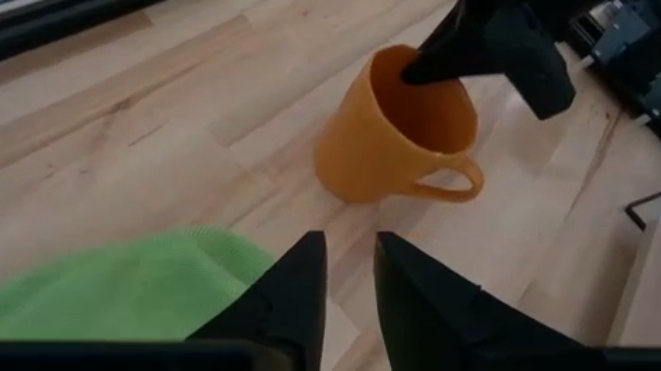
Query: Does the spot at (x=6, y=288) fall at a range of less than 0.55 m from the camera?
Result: yes
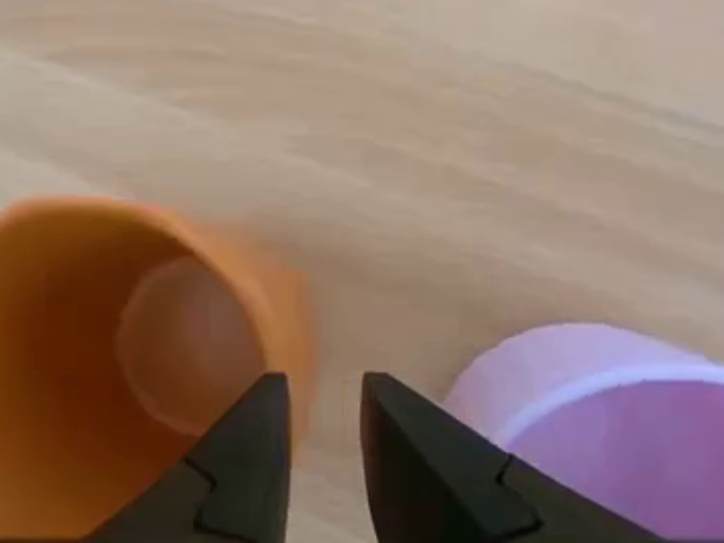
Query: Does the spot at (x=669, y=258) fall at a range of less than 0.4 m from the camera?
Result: yes
